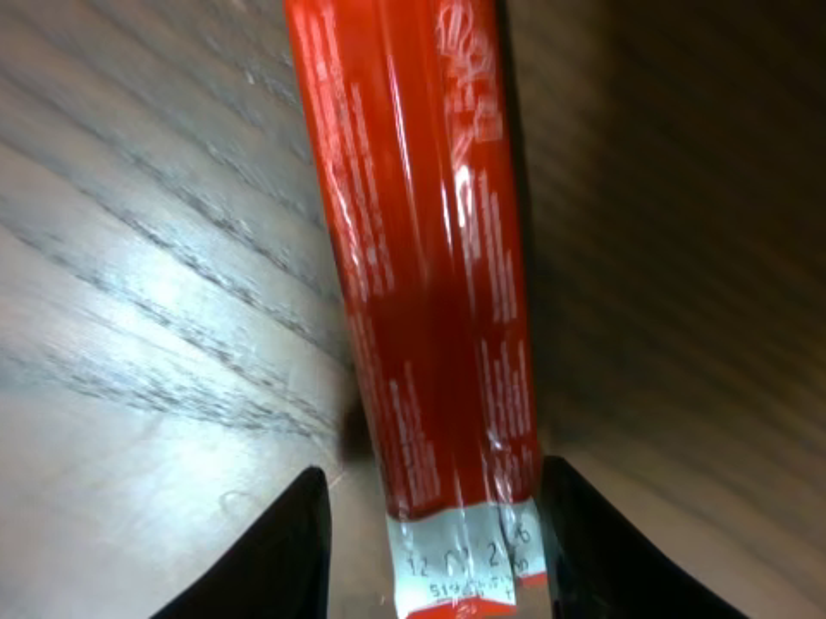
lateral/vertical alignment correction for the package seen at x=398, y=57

0.003 m to the left / 0.070 m up

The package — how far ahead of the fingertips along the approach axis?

around 0.014 m

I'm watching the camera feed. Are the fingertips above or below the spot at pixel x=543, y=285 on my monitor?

below

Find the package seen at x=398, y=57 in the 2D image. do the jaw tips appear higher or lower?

lower

